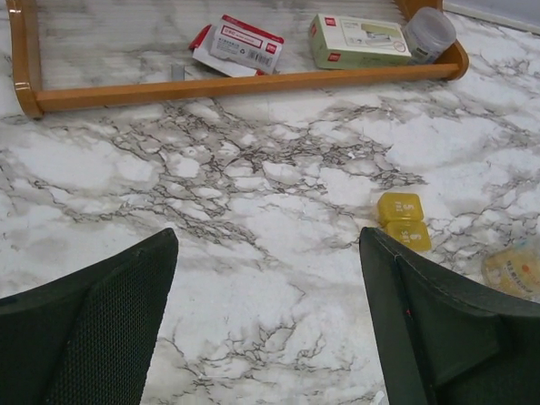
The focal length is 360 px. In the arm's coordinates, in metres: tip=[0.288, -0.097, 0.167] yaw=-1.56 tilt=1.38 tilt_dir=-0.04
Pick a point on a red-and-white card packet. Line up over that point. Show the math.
Red-and-white card packet: pixel (246, 43)
Where the gripper would land: (227, 306)
Error right in the picture ≈ -0.002 m
Error up in the picture ≈ 0.248 m
Picture right, in the arm's axes = (cos(yaw), sin(yaw)) = (cos(-1.56), sin(-1.56)) = (0.011, -1.000)
Picture up, in the arm's axes = (-sin(yaw), cos(yaw)) = (1.000, 0.011)
Move = error right × picture right + error up × picture up = -0.002 × (0.011, -1.000) + 0.248 × (1.000, 0.011) = (0.248, 0.005) m
Target = tip + move = (0.288, -0.097) + (0.248, 0.005) = (0.536, -0.092) m
Length of the move = √(0.248² + 0.005²) = 0.248 m
Already lined up (within 0.02 m)? 0.248 ≥ 0.02, so no
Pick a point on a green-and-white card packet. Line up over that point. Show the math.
Green-and-white card packet: pixel (360, 41)
Where the gripper would land: (227, 306)
Error right in the picture ≈ 0.128 m
Error up in the picture ≈ 0.292 m
Picture right, in the arm's axes = (cos(yaw), sin(yaw)) = (cos(-1.56), sin(-1.56)) = (0.011, -1.000)
Picture up, in the arm's axes = (-sin(yaw), cos(yaw)) = (1.000, 0.011)
Move = error right × picture right + error up × picture up = 0.128 × (0.011, -1.000) + 0.292 × (1.000, 0.011) = (0.293, -0.125) m
Target = tip + move = (0.288, -0.097) + (0.293, -0.125) = (0.581, -0.222) m
Length of the move = √(0.293² + (-0.125)²) = 0.319 m
Already lined up (within 0.02 m)? 0.319 ≥ 0.02, so no
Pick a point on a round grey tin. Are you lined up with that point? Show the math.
Round grey tin: pixel (429, 34)
Where the gripper would land: (227, 306)
Error right in the picture ≈ 0.217 m
Error up in the picture ≈ 0.317 m
Picture right, in the arm's axes = (cos(yaw), sin(yaw)) = (cos(-1.56), sin(-1.56)) = (0.011, -1.000)
Picture up, in the arm's axes = (-sin(yaw), cos(yaw)) = (1.000, 0.011)
Move = error right × picture right + error up × picture up = 0.217 × (0.011, -1.000) + 0.317 × (1.000, 0.011) = (0.319, -0.214) m
Target = tip + move = (0.288, -0.097) + (0.319, -0.214) = (0.607, -0.311) m
Length of the move = √(0.319² + (-0.214)²) = 0.384 m
Lined up (within 0.02 m)? 0.384 ≥ 0.02, so no
